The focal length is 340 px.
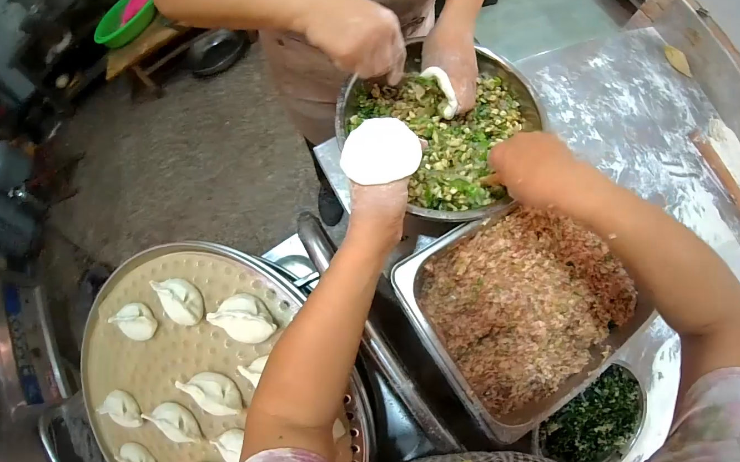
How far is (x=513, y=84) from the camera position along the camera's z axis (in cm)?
44.2

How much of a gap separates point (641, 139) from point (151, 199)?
140.0 centimetres

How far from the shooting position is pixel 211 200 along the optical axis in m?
1.032

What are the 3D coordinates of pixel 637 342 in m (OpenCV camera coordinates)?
(0.430, 0.187, 0.411)

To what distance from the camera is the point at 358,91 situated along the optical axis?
44.2 cm

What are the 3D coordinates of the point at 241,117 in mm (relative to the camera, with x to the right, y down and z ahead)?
(-431, -367, 1021)

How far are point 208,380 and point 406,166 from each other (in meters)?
0.350

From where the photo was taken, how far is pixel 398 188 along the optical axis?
0.306m

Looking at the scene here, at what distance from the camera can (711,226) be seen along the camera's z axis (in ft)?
1.456

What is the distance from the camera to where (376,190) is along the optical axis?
30.4 centimetres

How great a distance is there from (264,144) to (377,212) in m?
0.883

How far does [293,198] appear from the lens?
1.126 meters

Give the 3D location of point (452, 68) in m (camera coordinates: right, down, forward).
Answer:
(0.095, -0.203, 0.381)

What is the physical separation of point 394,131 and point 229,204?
0.897 meters

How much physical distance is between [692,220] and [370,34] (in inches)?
26.53

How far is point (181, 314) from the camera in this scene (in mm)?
391

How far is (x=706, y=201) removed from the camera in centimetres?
45.1

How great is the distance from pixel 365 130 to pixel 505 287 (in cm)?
26.2
